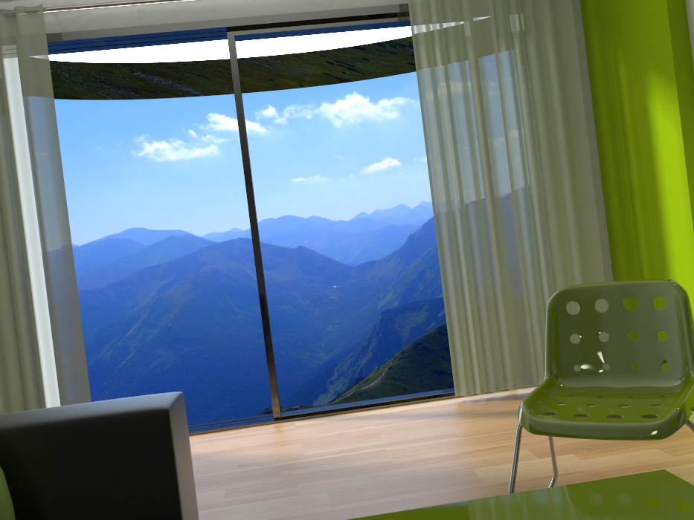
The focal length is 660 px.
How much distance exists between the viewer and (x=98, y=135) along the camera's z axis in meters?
9.58

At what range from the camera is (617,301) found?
221cm

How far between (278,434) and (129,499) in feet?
6.88

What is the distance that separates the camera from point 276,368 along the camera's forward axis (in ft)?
33.4

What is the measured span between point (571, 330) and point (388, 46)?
8678 mm

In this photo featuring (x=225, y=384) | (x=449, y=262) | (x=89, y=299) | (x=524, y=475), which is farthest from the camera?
(x=225, y=384)

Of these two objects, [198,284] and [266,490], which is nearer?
[266,490]

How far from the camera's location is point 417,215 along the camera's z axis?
10.2 m

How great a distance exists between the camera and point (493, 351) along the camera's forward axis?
4.01 metres

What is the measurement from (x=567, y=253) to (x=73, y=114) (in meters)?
7.78

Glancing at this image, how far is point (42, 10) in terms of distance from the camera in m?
3.78

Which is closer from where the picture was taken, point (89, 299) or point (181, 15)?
point (181, 15)

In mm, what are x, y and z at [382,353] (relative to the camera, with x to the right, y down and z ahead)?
(556, 1453, 10258)

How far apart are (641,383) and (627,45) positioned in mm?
2378

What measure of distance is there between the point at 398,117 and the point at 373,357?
374 centimetres

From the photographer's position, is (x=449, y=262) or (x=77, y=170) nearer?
(x=449, y=262)

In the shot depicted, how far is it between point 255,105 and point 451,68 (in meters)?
6.60

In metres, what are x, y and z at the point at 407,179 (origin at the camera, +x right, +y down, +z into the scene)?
(0.94, -1.24, 10.17)

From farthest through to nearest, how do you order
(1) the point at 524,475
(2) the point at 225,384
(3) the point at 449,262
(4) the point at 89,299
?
1. (2) the point at 225,384
2. (4) the point at 89,299
3. (3) the point at 449,262
4. (1) the point at 524,475

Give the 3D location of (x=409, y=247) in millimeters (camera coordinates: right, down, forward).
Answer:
(966, -190, 10187)

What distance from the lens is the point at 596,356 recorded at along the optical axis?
222cm

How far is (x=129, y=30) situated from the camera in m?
3.96

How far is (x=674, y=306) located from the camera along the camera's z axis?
81.7 inches
